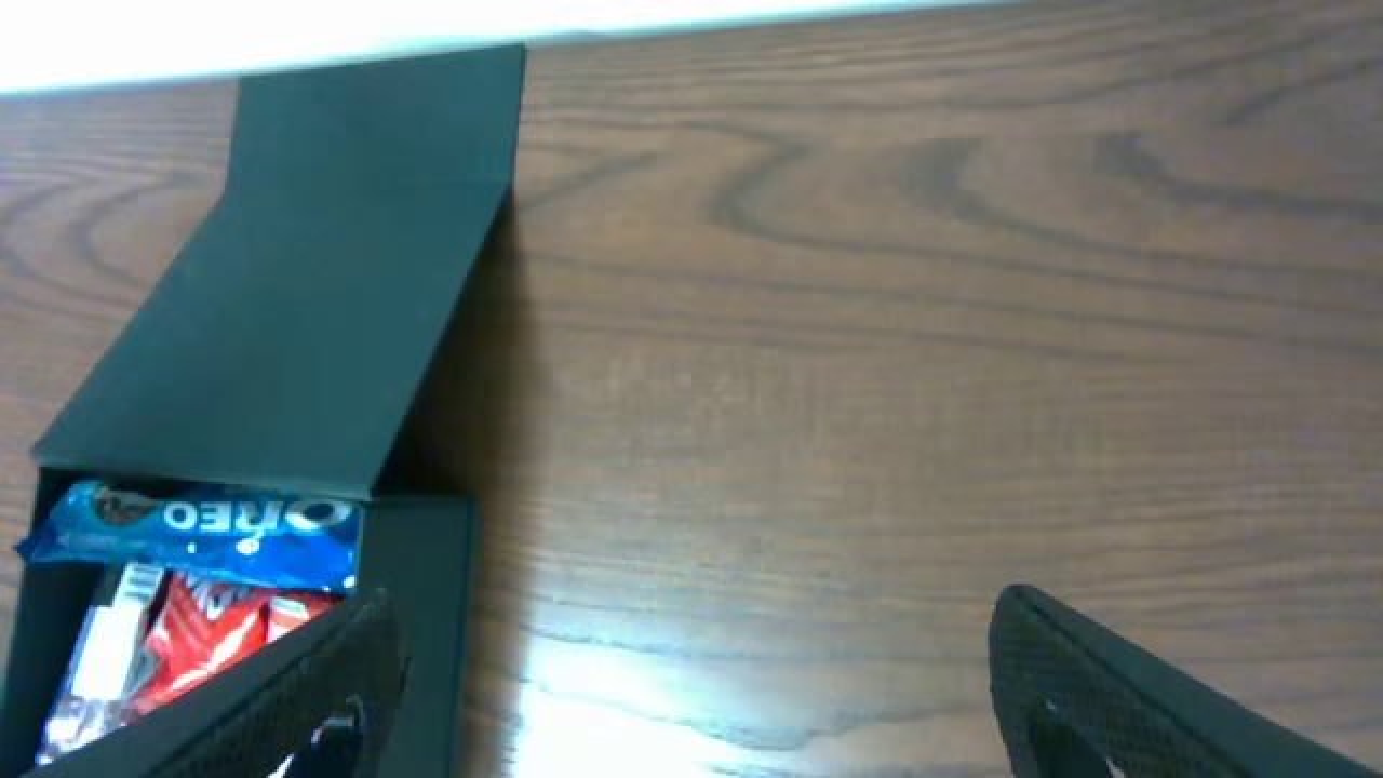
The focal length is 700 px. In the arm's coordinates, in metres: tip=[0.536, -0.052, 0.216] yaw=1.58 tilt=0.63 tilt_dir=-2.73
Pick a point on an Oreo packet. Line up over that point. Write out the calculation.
Oreo packet: pixel (227, 532)
Where the gripper would land: (827, 537)
Error right in the picture ~ -0.259 m
Error up in the picture ~ -0.001 m
Picture right, in the arm's axes = (cos(yaw), sin(yaw)) = (cos(1.58), sin(1.58)) = (-0.009, 1.000)
Picture up, in the arm's axes = (-sin(yaw), cos(yaw)) = (-1.000, -0.009)
Move = error right * picture right + error up * picture up = -0.259 * (-0.009, 1.000) + (-0.001) * (-1.000, -0.009) = (0.003, -0.259) m
Target = tip + move = (0.536, -0.052) + (0.003, -0.259) = (0.539, -0.311) m
Distance to move = sqrt(0.003**2 + (-0.259)**2) = 0.259 m
Lined up before the move (within 0.02 m)? 0.259 >= 0.02, so no
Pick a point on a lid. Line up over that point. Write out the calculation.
Lid: pixel (247, 390)
Where the gripper would land: (827, 537)
Error right in the picture ~ -0.263 m
Error up in the picture ~ 0.065 m
Picture right, in the arm's axes = (cos(yaw), sin(yaw)) = (cos(1.58), sin(1.58)) = (-0.009, 1.000)
Picture up, in the arm's axes = (-sin(yaw), cos(yaw)) = (-1.000, -0.009)
Move = error right * picture right + error up * picture up = -0.263 * (-0.009, 1.000) + 0.065 * (-1.000, -0.009) = (-0.063, -0.264) m
Target = tip + move = (0.536, -0.052) + (-0.063, -0.264) = (0.473, -0.316) m
Distance to move = sqrt((-0.063)**2 + (-0.264)**2) = 0.271 m
Lined up before the move (within 0.02 m)? 0.271 >= 0.02, so no
